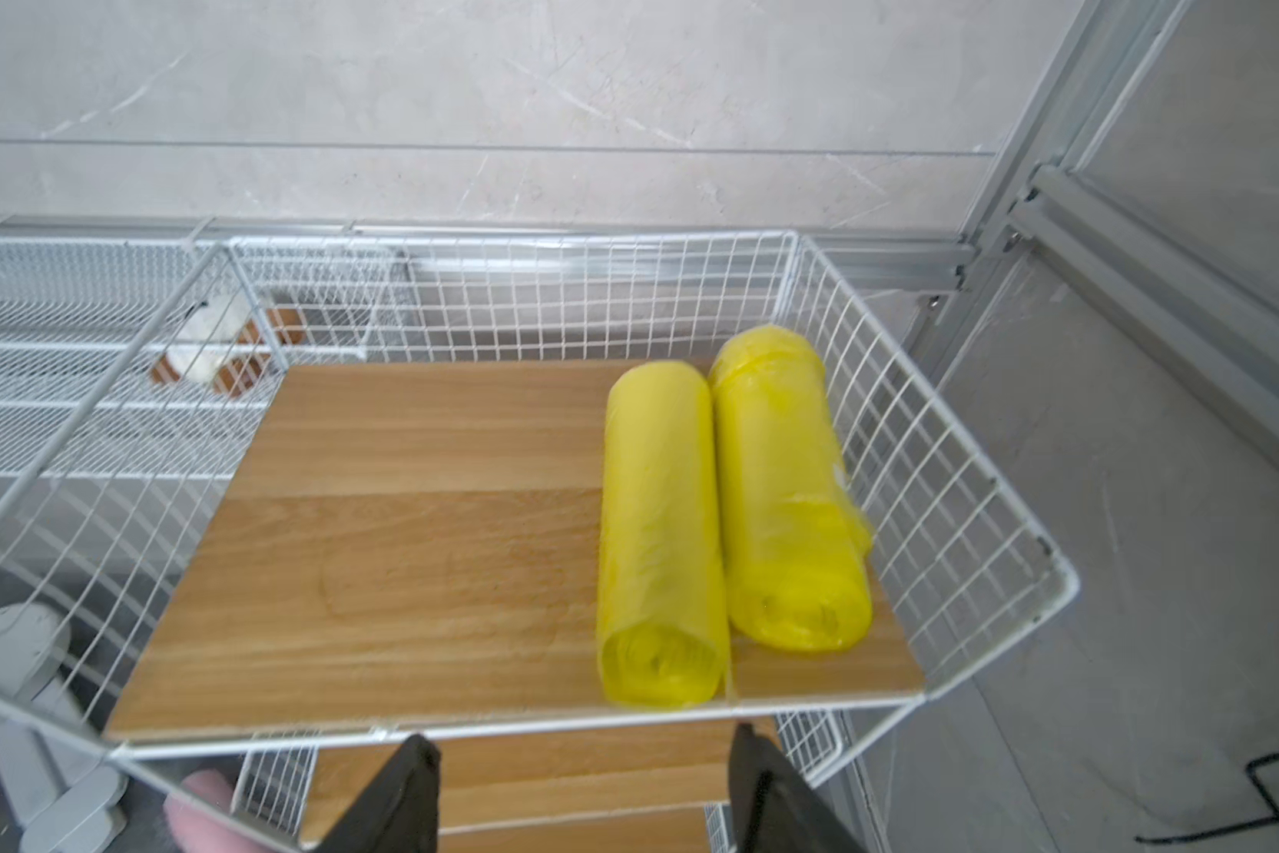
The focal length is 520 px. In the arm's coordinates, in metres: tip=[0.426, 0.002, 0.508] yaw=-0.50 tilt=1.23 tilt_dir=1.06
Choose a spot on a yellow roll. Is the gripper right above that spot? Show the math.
Yellow roll: pixel (664, 619)
Where the gripper would land: (582, 850)
Offset right in the image ~ 0.021 m
Offset up in the image ~ 0.045 m
Image right, in the arm's axes = (cos(yaw), sin(yaw)) = (cos(-0.50), sin(-0.50)) = (0.878, -0.479)
Image up, in the arm's axes = (-sin(yaw), cos(yaw)) = (0.479, 0.878)
Move = offset right * image right + offset up * image up = 0.021 * (0.878, -0.479) + 0.045 * (0.479, 0.878) = (0.040, 0.029) m
Target = tip + move = (0.426, 0.002) + (0.040, 0.029) = (0.466, 0.031) m
Distance to move = sqrt(0.040**2 + 0.029**2) = 0.049 m
Lined up (within 0.02 m)? 0.049 >= 0.02, so no
